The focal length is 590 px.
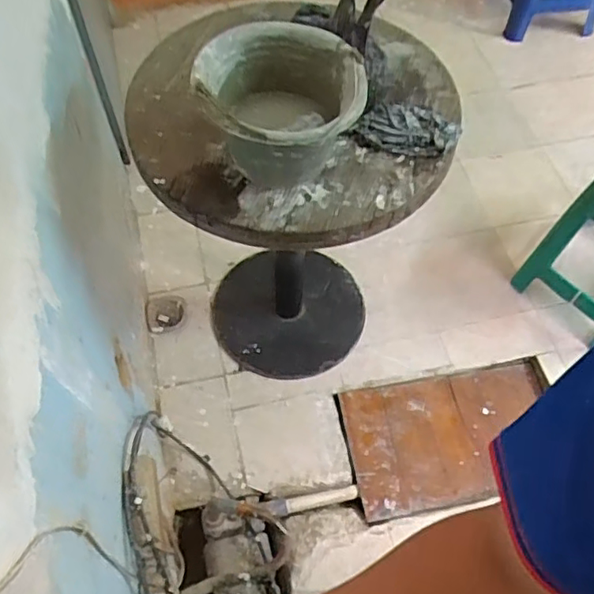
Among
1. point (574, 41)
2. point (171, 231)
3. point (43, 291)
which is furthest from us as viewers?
point (574, 41)

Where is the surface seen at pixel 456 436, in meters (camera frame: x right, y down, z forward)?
(0.402, 0.352, 1.498)

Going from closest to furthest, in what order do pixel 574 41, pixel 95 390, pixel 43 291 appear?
pixel 43 291 → pixel 95 390 → pixel 574 41

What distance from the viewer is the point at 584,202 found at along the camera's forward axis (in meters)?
1.38

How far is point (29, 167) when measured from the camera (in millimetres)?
852

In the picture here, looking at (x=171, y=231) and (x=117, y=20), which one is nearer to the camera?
(x=171, y=231)

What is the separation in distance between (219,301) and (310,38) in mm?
905

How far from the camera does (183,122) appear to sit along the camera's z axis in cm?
99.6

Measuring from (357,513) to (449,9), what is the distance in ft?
6.53

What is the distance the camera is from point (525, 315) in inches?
66.02

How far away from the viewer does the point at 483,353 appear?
63.36 inches

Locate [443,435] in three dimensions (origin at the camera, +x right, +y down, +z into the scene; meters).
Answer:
(0.370, 0.350, 1.497)

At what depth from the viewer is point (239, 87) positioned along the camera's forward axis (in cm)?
95.7

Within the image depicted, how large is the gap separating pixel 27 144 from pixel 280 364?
2.983 ft

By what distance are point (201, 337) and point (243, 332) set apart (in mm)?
119

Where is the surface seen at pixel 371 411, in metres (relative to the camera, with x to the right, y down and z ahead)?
(0.192, 0.294, 1.525)

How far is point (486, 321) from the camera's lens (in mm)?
1674

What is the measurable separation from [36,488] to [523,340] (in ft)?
4.38

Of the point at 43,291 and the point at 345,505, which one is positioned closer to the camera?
the point at 43,291

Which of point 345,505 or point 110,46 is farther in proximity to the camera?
point 110,46

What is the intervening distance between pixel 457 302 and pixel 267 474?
72.6cm

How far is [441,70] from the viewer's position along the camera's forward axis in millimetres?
1059

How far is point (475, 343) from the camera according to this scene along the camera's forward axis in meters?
1.62
